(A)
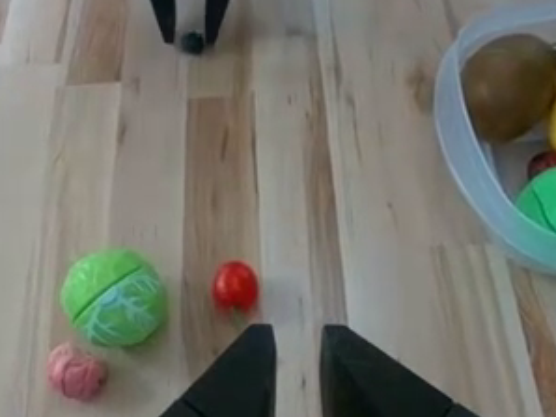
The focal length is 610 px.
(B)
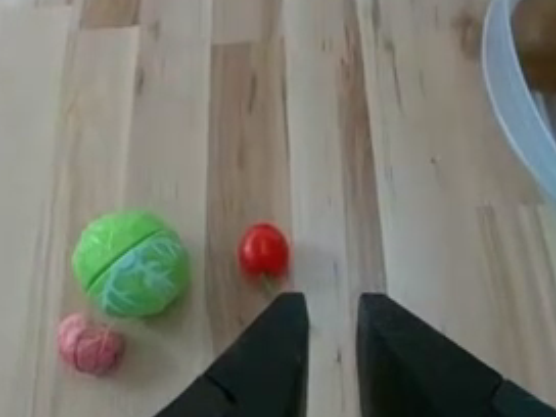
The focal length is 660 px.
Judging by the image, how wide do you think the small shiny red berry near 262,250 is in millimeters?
around 23 mm
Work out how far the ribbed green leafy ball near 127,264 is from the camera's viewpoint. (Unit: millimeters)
around 279 mm
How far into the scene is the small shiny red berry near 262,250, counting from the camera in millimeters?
around 301 mm
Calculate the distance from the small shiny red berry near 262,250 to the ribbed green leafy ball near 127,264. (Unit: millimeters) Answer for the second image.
around 60 mm
